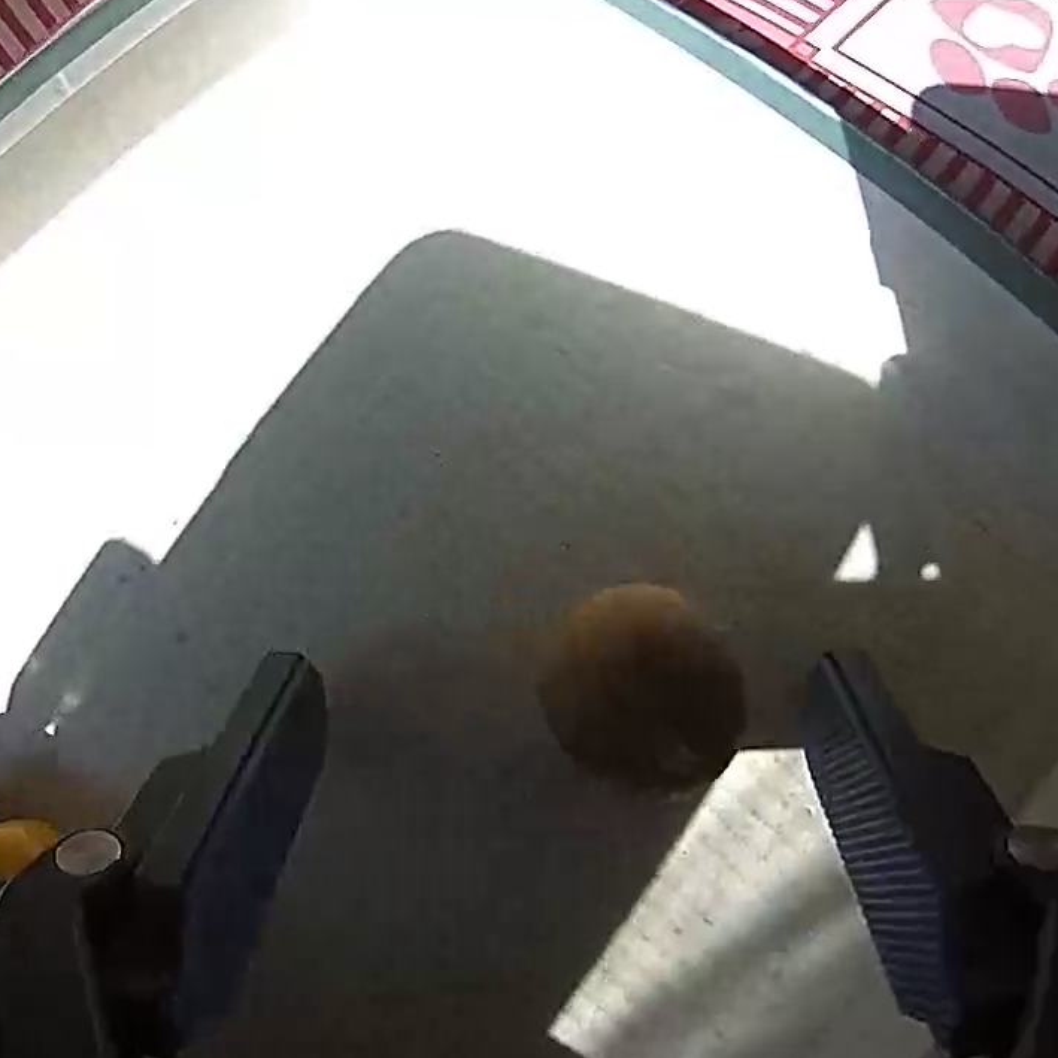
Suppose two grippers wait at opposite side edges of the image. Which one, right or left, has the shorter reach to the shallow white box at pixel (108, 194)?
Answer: left
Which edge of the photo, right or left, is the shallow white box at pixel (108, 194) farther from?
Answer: right
